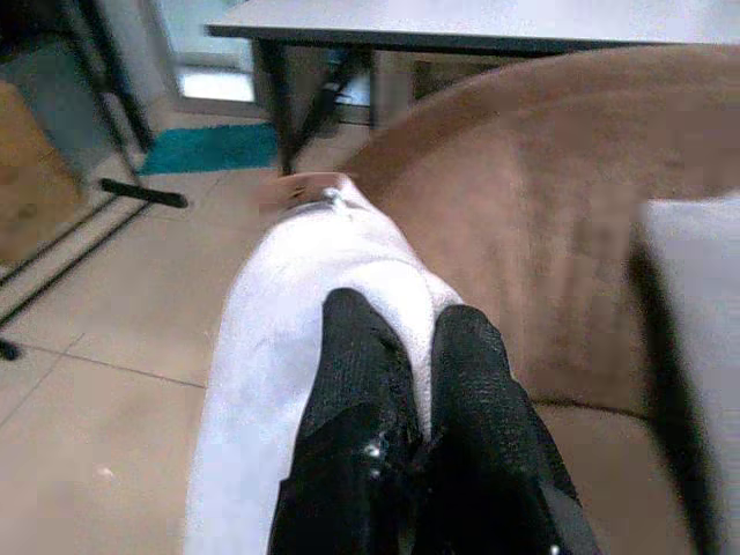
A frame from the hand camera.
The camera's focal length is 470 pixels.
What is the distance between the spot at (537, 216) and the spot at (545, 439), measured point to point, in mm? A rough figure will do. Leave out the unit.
402

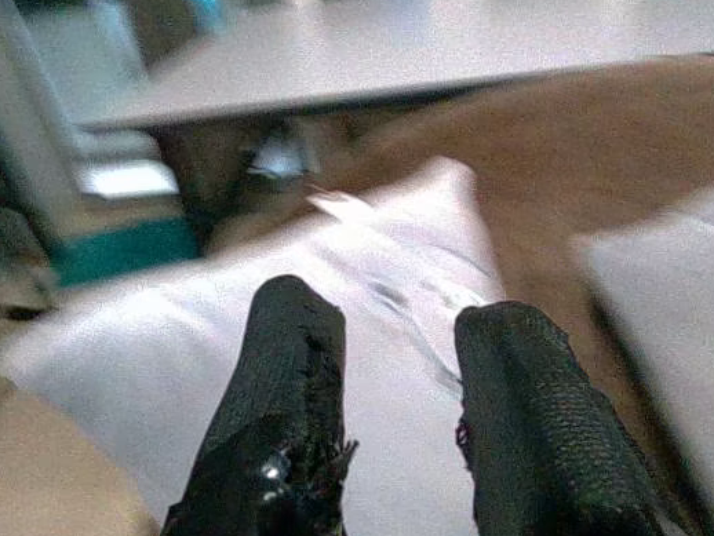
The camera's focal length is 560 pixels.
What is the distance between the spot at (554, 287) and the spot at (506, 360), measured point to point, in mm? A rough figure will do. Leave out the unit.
401

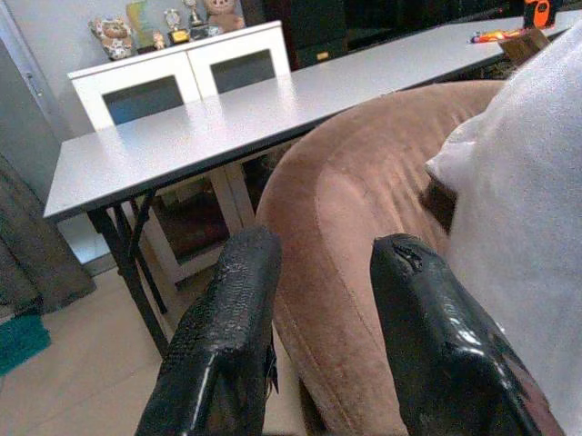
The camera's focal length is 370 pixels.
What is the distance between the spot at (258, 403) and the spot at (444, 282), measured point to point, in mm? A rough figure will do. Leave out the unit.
41

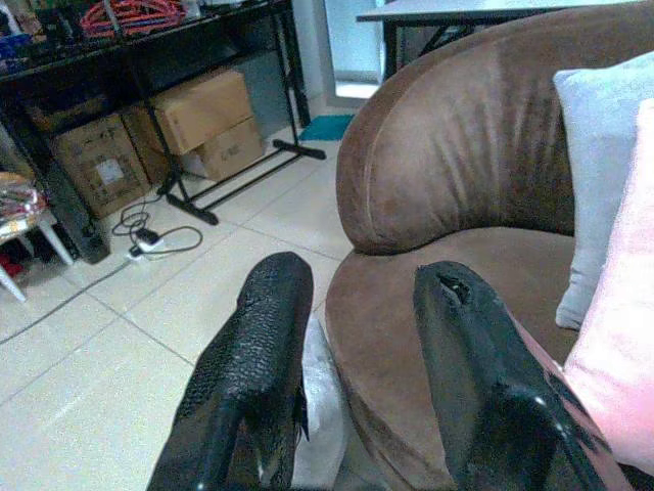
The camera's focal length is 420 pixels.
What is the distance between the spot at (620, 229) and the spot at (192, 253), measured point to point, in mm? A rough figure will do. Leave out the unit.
1324

